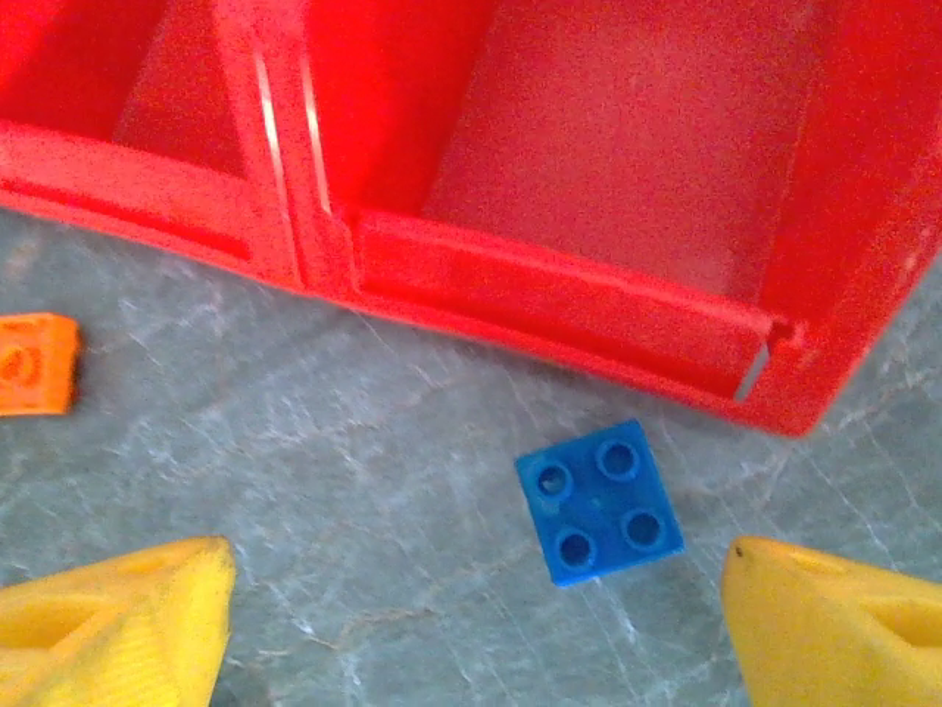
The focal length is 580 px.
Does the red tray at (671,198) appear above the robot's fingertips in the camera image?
Yes.
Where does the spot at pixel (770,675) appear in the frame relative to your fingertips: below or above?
In the frame, the spot at pixel (770,675) is below the fingertips.
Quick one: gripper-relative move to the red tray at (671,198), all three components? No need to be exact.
2 in to the right, 2 in up and 4 in forward, relative to the hand.
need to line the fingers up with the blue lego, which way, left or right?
Right!
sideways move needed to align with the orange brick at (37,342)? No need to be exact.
For the orange brick at (37,342): 6 in to the left.
